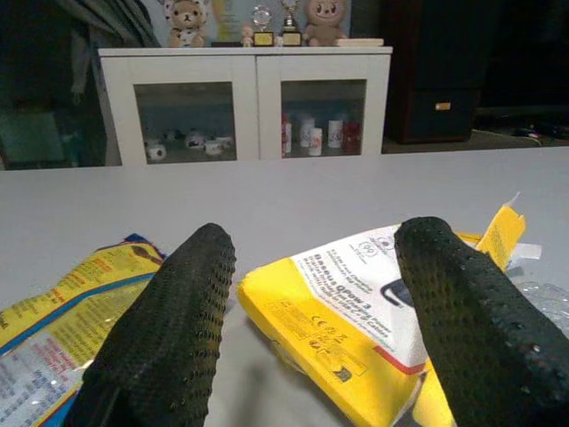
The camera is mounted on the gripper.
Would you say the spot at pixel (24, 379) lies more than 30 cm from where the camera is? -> No
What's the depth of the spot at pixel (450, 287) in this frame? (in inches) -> 2.9 in
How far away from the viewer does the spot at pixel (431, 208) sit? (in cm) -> 40.8 cm
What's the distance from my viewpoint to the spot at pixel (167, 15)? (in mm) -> 1065 mm
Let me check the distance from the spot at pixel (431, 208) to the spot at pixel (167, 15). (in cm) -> 101.6 cm
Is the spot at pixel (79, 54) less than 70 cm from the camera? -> No
